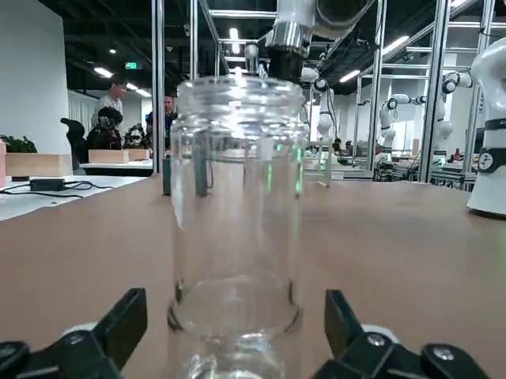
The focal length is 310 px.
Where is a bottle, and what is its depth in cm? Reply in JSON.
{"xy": [238, 136], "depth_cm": 10.9}
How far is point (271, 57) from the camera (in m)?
0.564
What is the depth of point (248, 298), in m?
0.121
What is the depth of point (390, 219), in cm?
61.0
